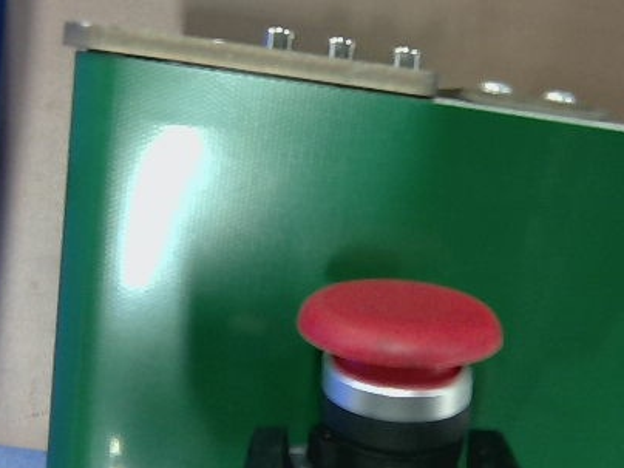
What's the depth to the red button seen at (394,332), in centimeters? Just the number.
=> 14.0
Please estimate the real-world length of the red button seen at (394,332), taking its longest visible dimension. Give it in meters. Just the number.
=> 0.041
